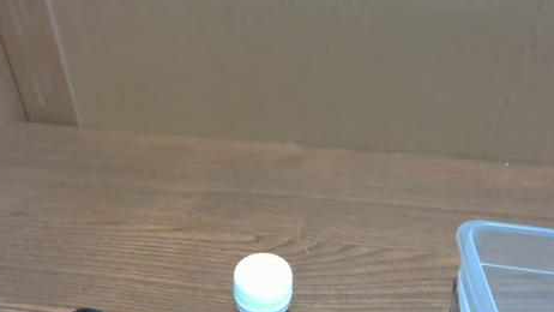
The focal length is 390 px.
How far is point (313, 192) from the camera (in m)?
0.488
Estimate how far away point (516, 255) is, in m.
0.271
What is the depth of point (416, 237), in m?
0.416
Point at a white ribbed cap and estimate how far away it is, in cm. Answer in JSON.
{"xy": [262, 270], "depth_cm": 19.6}
